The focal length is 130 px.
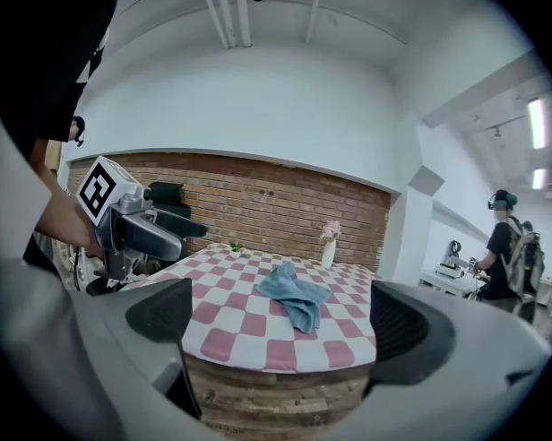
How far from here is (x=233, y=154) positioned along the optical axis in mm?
898

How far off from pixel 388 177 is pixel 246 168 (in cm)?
114.7

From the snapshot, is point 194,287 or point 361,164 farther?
point 361,164

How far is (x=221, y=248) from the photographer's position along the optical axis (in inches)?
35.25

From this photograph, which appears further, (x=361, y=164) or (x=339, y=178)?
(x=339, y=178)

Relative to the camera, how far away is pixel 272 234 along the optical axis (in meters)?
1.017

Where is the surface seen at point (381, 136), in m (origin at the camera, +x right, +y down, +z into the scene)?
(0.904, -0.716, 0.866)

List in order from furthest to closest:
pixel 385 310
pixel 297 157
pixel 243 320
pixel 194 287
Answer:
1. pixel 297 157
2. pixel 194 287
3. pixel 243 320
4. pixel 385 310

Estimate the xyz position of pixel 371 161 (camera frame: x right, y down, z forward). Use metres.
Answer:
(0.745, -0.456, 0.872)

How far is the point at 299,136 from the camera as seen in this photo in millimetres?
856

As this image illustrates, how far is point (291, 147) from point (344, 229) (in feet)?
2.472

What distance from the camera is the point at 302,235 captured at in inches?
40.20

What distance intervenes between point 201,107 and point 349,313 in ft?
5.243

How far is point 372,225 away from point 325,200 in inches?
19.37

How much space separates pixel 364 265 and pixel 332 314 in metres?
0.883

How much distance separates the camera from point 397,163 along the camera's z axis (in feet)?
2.881

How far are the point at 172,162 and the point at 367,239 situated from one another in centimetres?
184.9

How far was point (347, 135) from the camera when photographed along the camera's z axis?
0.862 m

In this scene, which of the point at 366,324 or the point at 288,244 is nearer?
the point at 366,324

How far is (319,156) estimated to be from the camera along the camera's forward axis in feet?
2.833

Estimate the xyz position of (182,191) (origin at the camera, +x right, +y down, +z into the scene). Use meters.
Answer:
(-0.785, -0.241, 0.989)

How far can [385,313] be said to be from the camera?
6.7cm

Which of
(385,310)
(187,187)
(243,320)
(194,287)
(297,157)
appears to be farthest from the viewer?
(187,187)
